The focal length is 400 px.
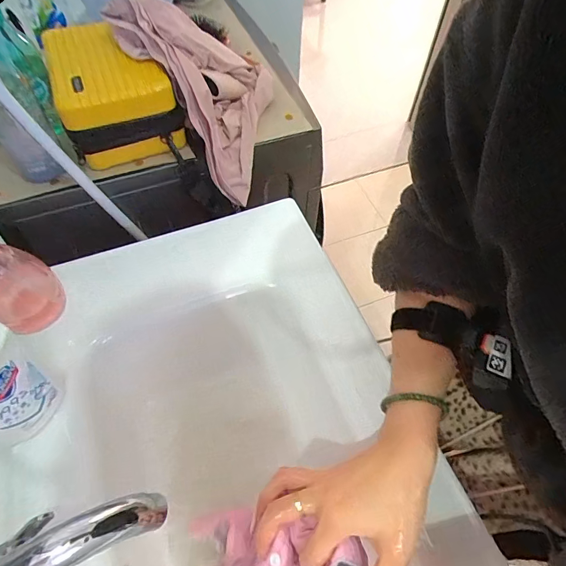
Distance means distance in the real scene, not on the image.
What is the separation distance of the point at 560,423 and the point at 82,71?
0.666 m

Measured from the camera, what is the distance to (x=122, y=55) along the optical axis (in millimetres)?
538

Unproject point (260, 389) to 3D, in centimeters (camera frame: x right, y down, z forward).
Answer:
(-3.2, 15.2, 56.8)

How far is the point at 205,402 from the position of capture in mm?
552

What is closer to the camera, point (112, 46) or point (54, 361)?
point (54, 361)

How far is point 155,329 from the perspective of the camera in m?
0.532

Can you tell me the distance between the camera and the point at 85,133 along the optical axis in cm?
53.3

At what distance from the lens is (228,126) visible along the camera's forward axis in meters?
0.611

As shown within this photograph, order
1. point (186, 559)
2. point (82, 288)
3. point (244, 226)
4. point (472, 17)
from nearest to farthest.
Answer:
1. point (472, 17)
2. point (186, 559)
3. point (82, 288)
4. point (244, 226)

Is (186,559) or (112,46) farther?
(112,46)

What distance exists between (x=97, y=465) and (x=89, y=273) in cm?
24.6

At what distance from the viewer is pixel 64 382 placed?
475 millimetres

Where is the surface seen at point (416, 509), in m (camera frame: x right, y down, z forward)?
(0.102, 0.173, 0.304)

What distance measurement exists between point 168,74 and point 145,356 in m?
0.377

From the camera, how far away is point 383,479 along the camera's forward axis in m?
0.318

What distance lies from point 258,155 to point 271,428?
1.377 feet

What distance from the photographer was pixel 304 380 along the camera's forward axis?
571mm

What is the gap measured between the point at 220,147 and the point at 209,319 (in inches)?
10.14

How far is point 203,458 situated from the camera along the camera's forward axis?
1.730 feet

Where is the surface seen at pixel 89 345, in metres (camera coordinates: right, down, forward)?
(-0.243, 0.078, 0.498)

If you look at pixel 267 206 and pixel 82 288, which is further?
pixel 267 206

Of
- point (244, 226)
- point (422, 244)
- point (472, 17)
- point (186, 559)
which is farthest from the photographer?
point (244, 226)

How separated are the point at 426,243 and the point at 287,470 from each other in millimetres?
235
